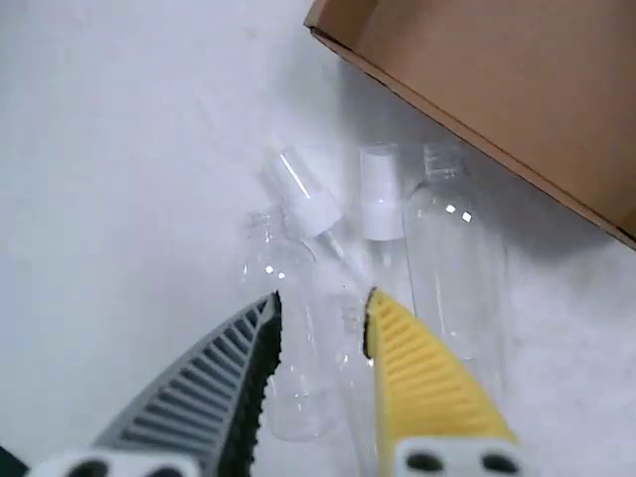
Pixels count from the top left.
the point at (48,272) observed depth (centimetres): 29.3
camera range to the point at (348,382) (centimetres): 26.6
camera range to the point at (289,18) (centimetres): 22.0
depth separation the point at (149,453) to the point at (26,133) (centimetres): 18.9
the point at (238,213) depth (centimetres): 25.3
the point at (27,51) camera depth (centimetres): 25.4
